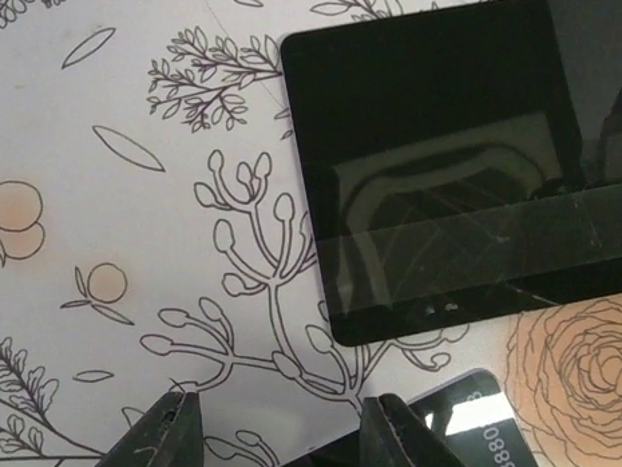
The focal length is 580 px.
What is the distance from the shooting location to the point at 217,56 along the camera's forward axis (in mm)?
97

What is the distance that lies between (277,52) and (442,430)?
0.071 meters

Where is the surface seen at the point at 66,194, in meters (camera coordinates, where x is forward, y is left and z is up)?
(0.095, 0.042, 0.007)

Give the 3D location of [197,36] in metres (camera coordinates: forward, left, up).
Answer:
(0.097, 0.020, 0.034)

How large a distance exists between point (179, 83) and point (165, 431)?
0.056 metres

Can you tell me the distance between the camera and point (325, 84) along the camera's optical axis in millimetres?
99

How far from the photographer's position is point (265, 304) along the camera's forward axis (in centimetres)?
9.9

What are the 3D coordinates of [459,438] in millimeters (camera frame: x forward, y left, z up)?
(102, -25, -35)

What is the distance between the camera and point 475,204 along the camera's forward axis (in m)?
0.102

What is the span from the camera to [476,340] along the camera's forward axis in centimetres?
10.3

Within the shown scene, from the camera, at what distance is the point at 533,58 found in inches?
4.03

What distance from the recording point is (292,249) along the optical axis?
0.325 ft

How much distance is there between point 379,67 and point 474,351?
0.169 feet

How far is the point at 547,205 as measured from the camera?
10.3cm

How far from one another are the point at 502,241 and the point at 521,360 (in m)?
0.021

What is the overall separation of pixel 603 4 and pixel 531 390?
69 millimetres

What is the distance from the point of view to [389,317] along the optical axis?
0.100 metres
